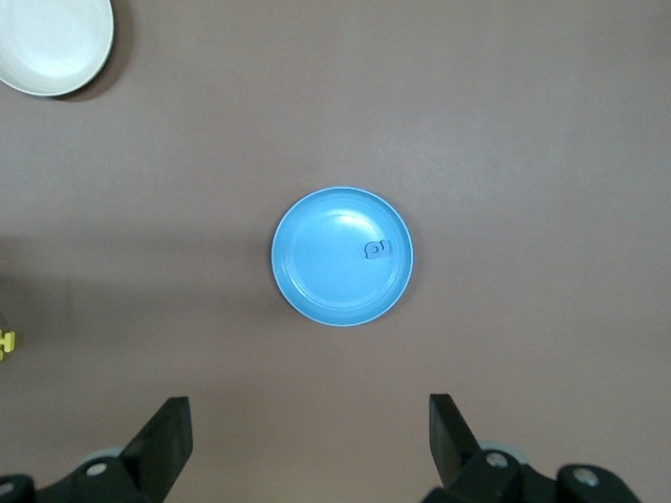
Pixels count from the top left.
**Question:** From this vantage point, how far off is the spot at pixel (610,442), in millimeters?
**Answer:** Approximately 612 mm.

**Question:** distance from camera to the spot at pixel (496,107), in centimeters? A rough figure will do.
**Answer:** Approximately 56 cm.

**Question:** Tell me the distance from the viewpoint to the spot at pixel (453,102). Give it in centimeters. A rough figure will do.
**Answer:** Approximately 56 cm.

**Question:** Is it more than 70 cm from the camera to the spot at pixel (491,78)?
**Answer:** Nope.

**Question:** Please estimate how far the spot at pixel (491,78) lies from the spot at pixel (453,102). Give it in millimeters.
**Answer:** Approximately 59 mm.

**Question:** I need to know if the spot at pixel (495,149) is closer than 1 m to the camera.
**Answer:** Yep.

